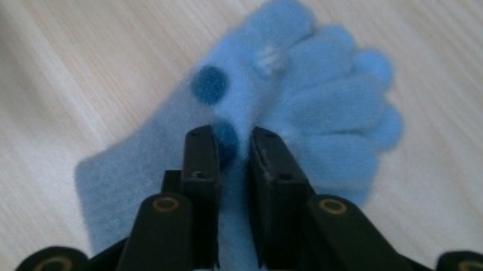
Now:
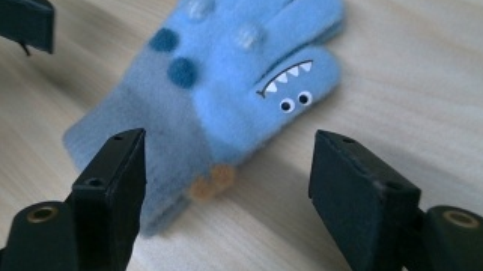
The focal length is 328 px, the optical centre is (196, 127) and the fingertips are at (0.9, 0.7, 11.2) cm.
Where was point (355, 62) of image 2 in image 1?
[388, 180]
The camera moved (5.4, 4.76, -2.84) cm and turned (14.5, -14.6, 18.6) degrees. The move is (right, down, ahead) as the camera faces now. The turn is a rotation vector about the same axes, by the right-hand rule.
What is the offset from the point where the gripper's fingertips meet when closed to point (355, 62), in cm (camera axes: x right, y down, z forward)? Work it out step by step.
In image 1: (388, 180)
Lens distortion: small
Without the rotation = (388, 180) rotated by (-14.5, 14.6, -18.6) degrees = (565, 191)
Parallax in x = 565 - 355 = 210 px
Pixels from centre = 565 - 196 = 369 px
Depth = (focal length * move right - pixels from centre * move ahead) / parallax = (328 * 5.4 - 369 * (-2.84)) / 210 = (1771.2 - (-1047.96)) / 210 = 2819.16 / 210 = 13.4 cm
Right of the camera = (x - centre x) * depth / focal length = (355 - 196) * 13.4 / 328 = 6.5 cm
Down from the camera = (y - centre y) * depth / focal length = (62 - 127) * 13.4 / 328 = -2.7 cm
Offset = (right, down, depth) - fingertips = (6.5, -2.7, 13.4) - (0.9, 0.7, 11.2) = (5.6, -3.4, 2.2) cm
Between the fingers? no
